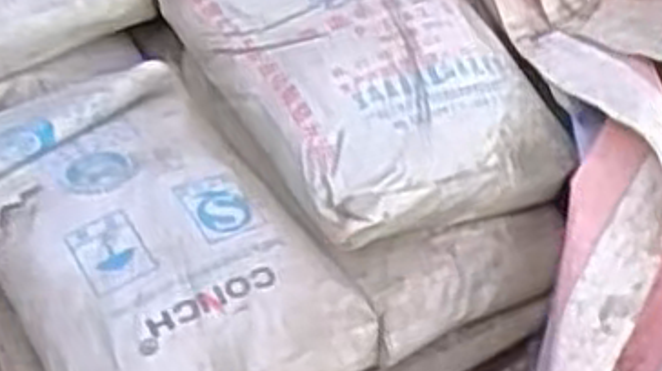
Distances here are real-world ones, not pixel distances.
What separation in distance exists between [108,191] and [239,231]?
0.579 feet

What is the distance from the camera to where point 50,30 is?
5.876 feet

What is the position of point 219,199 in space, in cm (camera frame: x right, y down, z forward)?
(-14.5, 1.8, 167.5)

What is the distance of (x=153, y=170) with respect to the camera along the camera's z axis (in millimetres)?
1702

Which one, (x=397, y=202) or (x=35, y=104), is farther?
(x=35, y=104)

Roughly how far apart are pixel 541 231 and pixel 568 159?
140mm

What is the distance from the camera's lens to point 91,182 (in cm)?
167.1

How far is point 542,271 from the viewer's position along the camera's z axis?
179.6cm

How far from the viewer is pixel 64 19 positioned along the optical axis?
1796mm

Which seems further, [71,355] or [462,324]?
[462,324]

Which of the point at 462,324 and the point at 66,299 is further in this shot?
the point at 462,324

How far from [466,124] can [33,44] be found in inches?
24.17

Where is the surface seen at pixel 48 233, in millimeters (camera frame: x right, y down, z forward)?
(-350, 61, 1619)

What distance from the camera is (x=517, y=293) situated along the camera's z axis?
1778 mm

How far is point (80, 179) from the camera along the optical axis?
1.68m

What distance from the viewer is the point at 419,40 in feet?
5.60

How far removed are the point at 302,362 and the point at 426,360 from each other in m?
0.27

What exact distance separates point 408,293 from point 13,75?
0.64 metres

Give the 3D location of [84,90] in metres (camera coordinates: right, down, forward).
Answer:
(-0.340, -0.132, 1.807)

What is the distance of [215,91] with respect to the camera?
1.77m

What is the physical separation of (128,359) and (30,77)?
0.48 m
